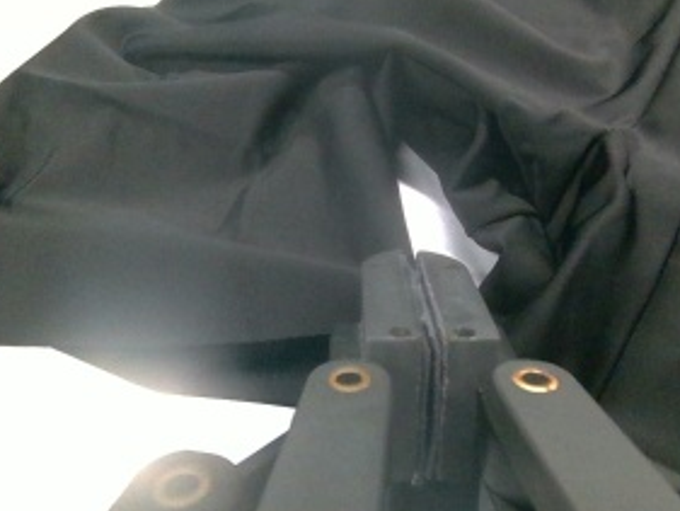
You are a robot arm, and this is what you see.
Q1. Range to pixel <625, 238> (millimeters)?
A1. 117 mm

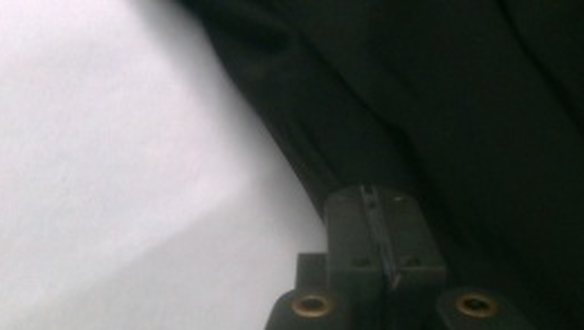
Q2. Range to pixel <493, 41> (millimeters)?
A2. 174 mm

